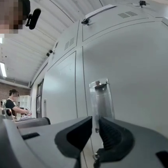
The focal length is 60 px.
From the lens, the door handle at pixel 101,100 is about 12 centimetres away.
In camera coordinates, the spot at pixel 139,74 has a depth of 7 centimetres.
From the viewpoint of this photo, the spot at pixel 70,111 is 15 centimetres away.
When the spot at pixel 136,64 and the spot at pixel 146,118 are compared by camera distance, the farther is the spot at pixel 136,64.
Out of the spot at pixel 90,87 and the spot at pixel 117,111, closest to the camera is the spot at pixel 117,111.
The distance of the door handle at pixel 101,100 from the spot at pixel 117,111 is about 4 centimetres.
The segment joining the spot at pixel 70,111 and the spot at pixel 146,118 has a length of 16 centimetres.
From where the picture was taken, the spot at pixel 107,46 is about 13 centimetres away.
